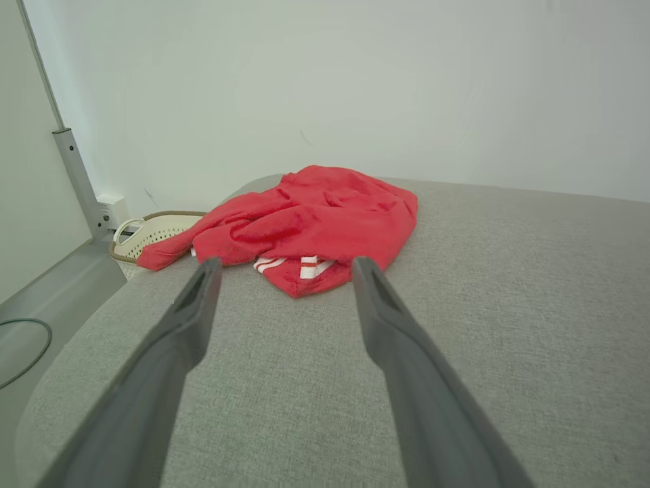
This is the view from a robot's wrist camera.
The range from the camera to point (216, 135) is 70.5 cm.
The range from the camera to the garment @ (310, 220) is 29.3 cm.
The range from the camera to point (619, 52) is 51.6 cm.
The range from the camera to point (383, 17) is 55.0 cm.
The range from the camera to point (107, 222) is 83.5 cm.
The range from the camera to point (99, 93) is 71.4 cm.
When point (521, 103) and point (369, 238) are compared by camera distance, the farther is point (521, 103).
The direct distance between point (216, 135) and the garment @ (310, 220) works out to 52.1 cm.
